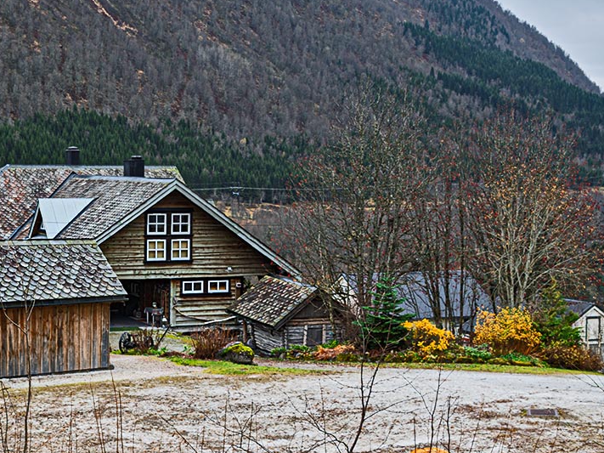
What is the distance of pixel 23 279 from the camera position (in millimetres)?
20038

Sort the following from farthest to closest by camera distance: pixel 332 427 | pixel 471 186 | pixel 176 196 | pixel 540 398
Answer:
pixel 471 186
pixel 176 196
pixel 540 398
pixel 332 427

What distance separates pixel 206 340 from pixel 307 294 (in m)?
5.37

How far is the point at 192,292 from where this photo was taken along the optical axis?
32.7 metres

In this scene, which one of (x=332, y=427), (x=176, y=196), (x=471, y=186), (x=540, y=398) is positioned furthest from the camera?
(x=471, y=186)

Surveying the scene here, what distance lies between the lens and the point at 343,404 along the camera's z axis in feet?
53.5

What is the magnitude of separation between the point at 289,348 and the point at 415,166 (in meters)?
10.5

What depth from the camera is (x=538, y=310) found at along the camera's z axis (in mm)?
30285

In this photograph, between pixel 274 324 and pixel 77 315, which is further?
pixel 274 324

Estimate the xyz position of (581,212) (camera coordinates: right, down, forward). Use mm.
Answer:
(11191, -538, 35085)

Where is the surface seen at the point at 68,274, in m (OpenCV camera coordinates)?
(-5.78, 1.20, 20.97)

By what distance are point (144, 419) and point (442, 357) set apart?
12.3 metres

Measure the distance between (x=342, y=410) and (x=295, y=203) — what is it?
74.8 ft

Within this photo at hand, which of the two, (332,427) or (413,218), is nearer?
(332,427)

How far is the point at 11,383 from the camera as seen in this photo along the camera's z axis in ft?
62.1

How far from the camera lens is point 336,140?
3793 centimetres

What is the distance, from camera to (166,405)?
1586 centimetres

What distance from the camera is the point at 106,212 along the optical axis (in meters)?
31.9

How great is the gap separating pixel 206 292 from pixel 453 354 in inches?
444

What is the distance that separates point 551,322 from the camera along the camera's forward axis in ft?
92.4

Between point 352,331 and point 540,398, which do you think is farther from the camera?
point 352,331

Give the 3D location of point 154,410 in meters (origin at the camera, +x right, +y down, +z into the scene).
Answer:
(-2.67, 3.32, 15.39)

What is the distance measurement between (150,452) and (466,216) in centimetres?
2784
